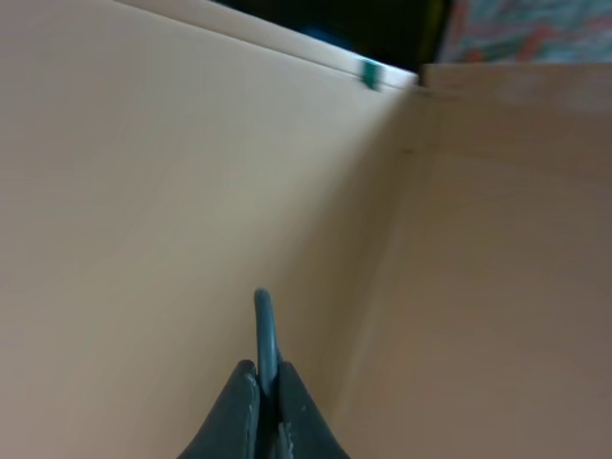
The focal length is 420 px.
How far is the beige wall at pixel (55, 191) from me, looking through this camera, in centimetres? Its depth is about 45.9 cm.
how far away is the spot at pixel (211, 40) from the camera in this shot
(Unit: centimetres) Roughly 51.0 cm.
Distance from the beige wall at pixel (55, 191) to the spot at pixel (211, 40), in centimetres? 26.6 cm or so.
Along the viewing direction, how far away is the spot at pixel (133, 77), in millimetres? About 470 mm.
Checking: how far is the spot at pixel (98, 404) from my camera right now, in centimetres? It's roughly 57.8 cm from the lens.
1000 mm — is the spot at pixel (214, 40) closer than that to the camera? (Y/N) Y
